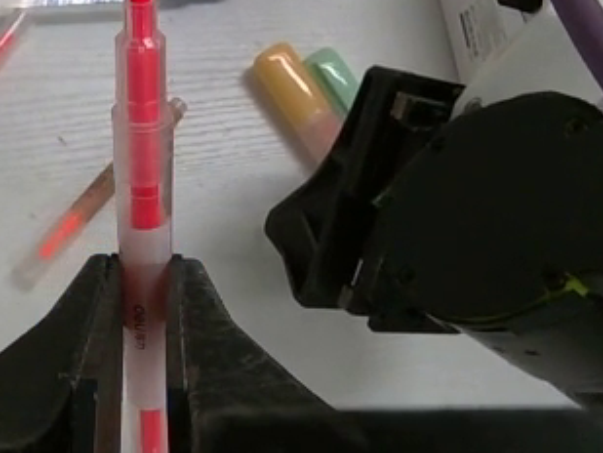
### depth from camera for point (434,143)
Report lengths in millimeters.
202 mm

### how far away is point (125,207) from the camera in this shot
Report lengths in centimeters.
13 cm

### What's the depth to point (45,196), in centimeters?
35 cm

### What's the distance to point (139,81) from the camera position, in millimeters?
119 mm

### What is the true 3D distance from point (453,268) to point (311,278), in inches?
5 in

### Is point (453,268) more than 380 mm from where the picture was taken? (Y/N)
N

